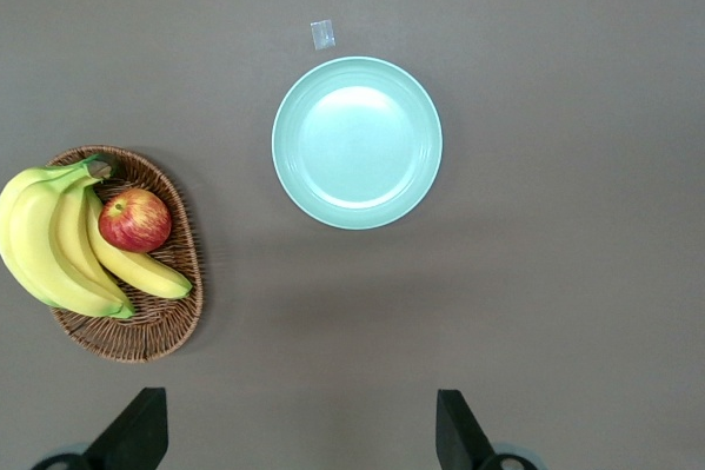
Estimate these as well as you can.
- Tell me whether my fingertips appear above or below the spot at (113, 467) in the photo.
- above
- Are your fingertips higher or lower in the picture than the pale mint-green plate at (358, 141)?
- lower
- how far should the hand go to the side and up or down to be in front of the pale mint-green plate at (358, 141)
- 4.1 cm to the right; 12.9 cm up
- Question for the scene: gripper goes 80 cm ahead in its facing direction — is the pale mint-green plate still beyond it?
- no
